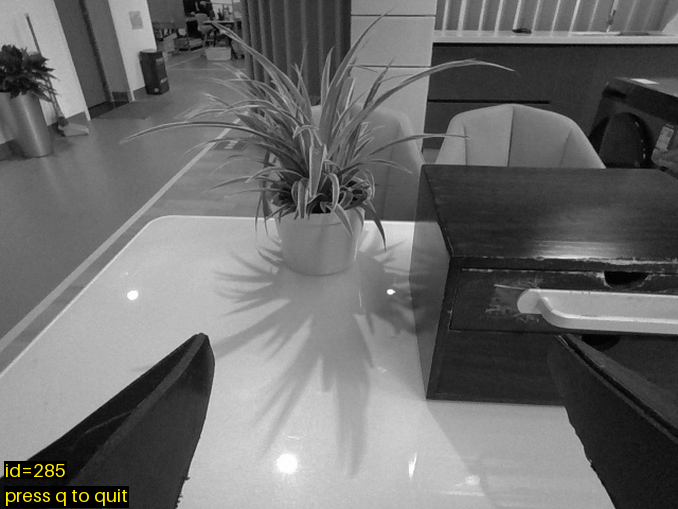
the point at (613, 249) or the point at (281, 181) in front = point at (613, 249)
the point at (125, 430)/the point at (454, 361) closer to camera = point at (125, 430)
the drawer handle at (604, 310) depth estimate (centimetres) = 41.3
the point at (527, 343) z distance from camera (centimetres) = 44.7
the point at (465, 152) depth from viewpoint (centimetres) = 117.3
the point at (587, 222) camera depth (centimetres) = 46.1
